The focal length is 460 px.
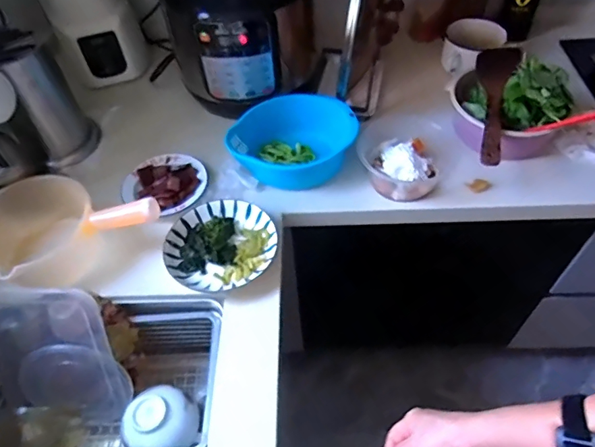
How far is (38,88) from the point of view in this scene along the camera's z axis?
0.836 metres

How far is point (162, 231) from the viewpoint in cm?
80.3

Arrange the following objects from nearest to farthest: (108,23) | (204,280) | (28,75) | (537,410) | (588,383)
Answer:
(537,410) < (204,280) < (28,75) < (108,23) < (588,383)

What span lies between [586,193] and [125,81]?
100.3 centimetres

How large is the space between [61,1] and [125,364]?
76.3 centimetres

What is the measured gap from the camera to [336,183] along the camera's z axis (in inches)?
33.62

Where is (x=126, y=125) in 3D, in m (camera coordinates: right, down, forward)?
(-0.377, -0.215, 1.011)

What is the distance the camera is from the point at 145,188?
0.855 metres

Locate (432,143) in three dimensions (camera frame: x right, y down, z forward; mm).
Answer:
(253, -149, 858)

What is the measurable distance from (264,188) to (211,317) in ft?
0.839

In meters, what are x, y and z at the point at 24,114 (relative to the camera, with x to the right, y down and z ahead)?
(-0.523, -0.209, 0.880)

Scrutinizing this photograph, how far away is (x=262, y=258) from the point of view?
2.401 feet

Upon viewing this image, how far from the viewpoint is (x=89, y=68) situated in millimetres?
1045

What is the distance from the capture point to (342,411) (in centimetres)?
144.5

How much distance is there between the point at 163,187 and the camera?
2.807 feet

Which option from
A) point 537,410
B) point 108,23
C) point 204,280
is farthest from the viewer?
point 108,23

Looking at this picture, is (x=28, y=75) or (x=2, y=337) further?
(x=28, y=75)

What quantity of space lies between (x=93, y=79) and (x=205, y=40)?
1.275ft

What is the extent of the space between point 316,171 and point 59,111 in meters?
0.513

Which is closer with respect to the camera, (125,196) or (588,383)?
(125,196)

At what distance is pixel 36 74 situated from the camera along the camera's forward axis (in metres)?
0.825

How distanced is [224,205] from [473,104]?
0.502 metres

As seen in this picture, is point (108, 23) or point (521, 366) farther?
point (521, 366)
